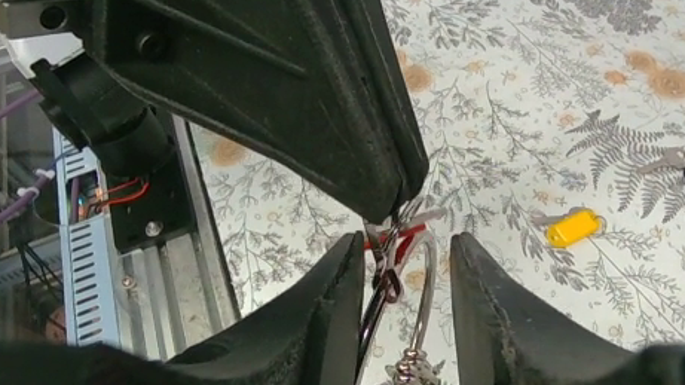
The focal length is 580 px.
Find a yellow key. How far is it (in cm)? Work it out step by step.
Pixel: (578, 225)
Endpoints: (548, 241), (596, 217)
Size in the image = sqrt((596 - 548)^2 + (241 - 217)^2) = 54 px
Real size ≈ 4.7 cm
Depth = focal length * real size / size in the image = 580 * 4.7 / 54 = 50.5 cm
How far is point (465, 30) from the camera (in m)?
0.657
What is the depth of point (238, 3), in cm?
12.8
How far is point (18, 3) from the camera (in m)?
0.128
